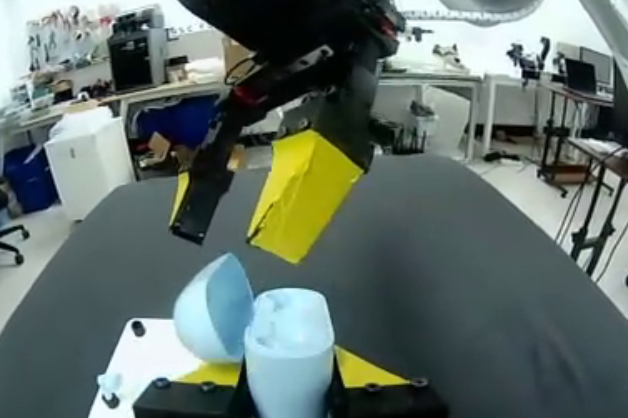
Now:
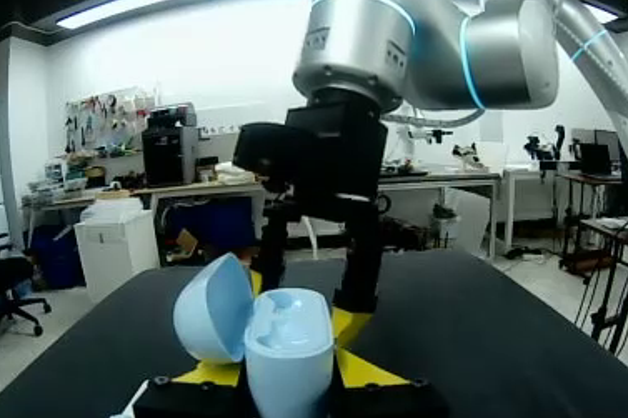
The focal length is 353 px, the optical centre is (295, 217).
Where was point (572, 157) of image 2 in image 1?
[555, 70]
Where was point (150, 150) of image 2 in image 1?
[117, 57]
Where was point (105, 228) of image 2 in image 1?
[76, 142]
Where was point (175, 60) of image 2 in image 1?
out of view
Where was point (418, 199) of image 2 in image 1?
[395, 95]
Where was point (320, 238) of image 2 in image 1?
hidden
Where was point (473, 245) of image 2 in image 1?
[451, 145]
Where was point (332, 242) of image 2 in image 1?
hidden
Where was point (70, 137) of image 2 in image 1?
[34, 55]
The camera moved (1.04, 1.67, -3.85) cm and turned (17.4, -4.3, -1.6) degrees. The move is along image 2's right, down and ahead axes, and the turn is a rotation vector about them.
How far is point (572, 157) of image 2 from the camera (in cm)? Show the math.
Match in image 1: (555, 70)
Lens distortion: too large to triangulate
Depth ≈ 259.7 cm
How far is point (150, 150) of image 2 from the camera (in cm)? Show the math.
Match in image 1: (117, 57)
Lens distortion: too large to triangulate
Depth ≈ 258.4 cm
